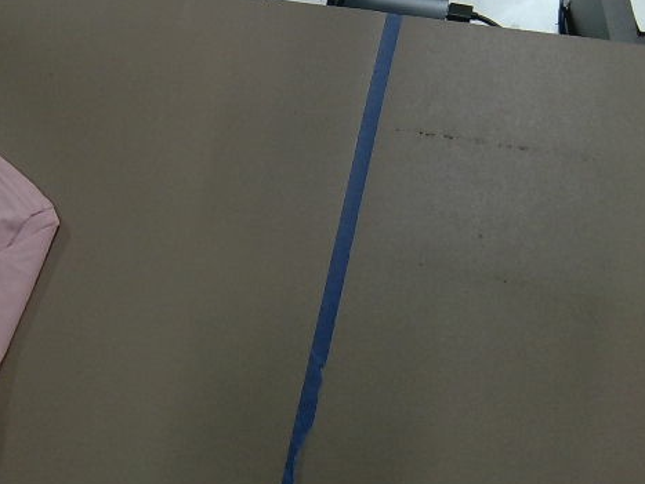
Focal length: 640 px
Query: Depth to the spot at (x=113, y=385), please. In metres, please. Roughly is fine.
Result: I'd estimate 0.37m.
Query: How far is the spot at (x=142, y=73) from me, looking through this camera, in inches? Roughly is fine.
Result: Approximately 16in.
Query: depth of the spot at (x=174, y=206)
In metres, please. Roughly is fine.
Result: I'd say 0.39m.
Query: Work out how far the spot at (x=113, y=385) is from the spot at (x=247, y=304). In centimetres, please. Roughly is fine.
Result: I get 9cm.
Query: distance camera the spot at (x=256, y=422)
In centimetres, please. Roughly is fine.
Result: Maybe 35cm.
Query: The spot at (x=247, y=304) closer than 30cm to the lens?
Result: Nope.
